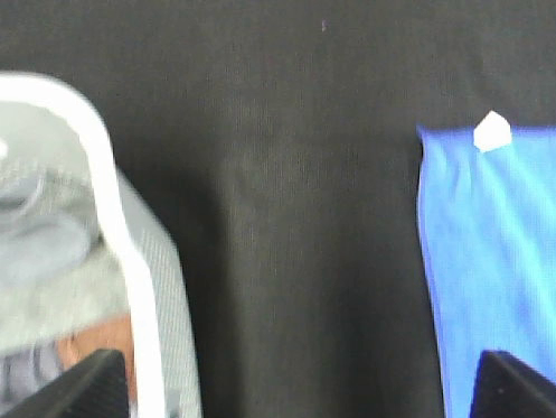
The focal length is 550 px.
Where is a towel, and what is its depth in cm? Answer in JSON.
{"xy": [542, 226], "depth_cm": 42.6}
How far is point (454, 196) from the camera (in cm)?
43.2
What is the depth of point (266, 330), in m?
0.41
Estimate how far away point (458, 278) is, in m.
0.42
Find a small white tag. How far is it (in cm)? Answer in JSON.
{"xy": [491, 133], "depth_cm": 44.4}
